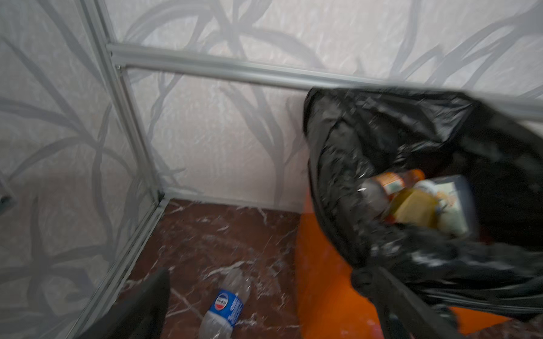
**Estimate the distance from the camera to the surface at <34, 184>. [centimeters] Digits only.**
33.0

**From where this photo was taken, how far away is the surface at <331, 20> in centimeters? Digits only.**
37.2

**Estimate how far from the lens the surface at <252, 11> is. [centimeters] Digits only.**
37.0

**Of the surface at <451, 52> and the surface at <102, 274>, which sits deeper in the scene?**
surface at <102, 274>

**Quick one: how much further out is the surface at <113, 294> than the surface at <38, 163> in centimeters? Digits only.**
11.3

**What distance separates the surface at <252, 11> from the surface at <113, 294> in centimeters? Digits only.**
61.4

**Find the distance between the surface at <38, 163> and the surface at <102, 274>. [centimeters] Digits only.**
29.8

